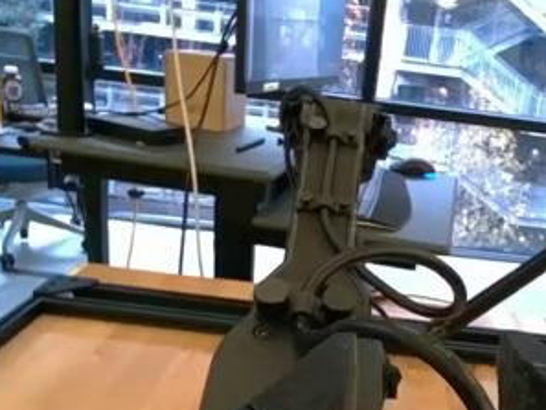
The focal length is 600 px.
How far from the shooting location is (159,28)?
11.235ft

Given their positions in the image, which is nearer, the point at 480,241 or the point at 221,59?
the point at 221,59

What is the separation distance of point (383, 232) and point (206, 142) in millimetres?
439

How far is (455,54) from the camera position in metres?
3.211

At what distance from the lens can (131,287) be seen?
35.17 inches

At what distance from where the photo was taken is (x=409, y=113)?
130.71 inches

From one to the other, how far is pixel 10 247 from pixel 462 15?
8.635 feet

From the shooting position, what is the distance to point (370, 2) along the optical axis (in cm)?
322.9

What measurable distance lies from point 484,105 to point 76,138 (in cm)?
258.5

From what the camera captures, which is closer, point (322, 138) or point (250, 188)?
point (322, 138)

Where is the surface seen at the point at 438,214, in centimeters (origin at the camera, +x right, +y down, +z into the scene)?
(34.6, 1.8, 120.9)

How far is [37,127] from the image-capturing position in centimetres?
228.6

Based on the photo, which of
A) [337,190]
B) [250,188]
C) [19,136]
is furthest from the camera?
[19,136]

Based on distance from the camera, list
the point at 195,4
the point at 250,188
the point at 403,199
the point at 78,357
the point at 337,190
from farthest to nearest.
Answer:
the point at 195,4 → the point at 403,199 → the point at 250,188 → the point at 78,357 → the point at 337,190

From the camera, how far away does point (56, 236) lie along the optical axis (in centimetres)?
351.4

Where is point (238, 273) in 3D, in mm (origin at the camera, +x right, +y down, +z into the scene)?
(-62, 131, 1153)

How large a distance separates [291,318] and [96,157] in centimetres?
91.5

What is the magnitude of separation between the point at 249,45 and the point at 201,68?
1.326 feet

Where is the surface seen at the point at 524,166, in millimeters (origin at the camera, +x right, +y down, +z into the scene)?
(1443, -229, 3262)

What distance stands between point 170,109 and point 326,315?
1.080 m

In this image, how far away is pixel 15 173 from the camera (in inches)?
120.61

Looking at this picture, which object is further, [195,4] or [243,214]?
[195,4]

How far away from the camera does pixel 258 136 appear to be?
139.0 cm
